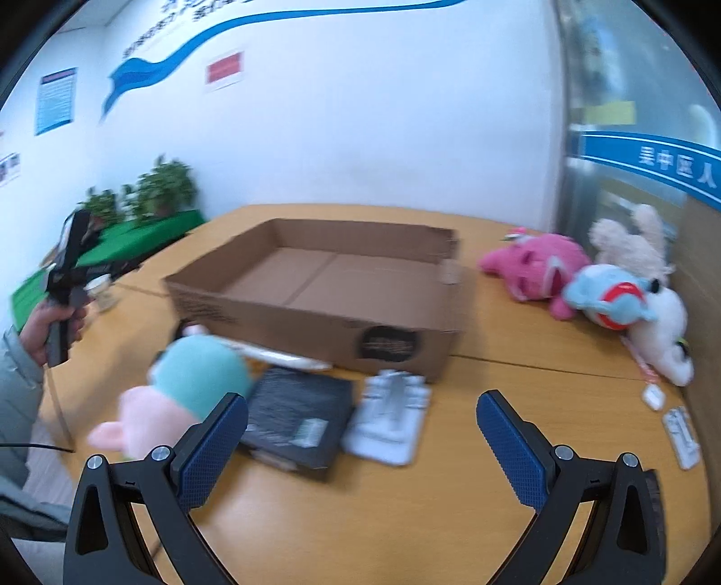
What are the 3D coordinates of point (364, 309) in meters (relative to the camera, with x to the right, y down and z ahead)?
(0.007, -0.010, 0.432)

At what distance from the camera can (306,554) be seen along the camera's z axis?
16.5cm

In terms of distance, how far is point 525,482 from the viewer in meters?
0.07

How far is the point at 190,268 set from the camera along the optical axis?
406 mm

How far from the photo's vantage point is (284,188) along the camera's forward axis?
1014 millimetres

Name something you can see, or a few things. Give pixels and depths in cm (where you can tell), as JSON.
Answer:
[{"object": "cardboard box", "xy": [323, 287], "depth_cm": 48.5}, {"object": "small white case", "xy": [653, 395]}, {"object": "teal-and-pink plush", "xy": [179, 392]}, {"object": "black flat package", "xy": [298, 416], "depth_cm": 24.0}]

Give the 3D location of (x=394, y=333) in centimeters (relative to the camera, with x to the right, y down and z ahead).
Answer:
(3.4, 1.7, 27.2)

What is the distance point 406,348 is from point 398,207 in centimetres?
78.8

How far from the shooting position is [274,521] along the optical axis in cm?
18.8

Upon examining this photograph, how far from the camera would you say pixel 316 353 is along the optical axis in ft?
1.05

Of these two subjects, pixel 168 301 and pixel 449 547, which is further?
pixel 168 301

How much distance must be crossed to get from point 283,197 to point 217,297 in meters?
0.87

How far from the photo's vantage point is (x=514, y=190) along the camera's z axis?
773 mm

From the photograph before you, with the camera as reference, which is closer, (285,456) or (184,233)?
(285,456)

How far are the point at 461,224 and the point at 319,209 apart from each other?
1.619 feet

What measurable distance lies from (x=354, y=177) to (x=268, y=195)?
384 millimetres

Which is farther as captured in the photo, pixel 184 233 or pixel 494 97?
pixel 184 233

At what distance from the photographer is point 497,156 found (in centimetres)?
72.9
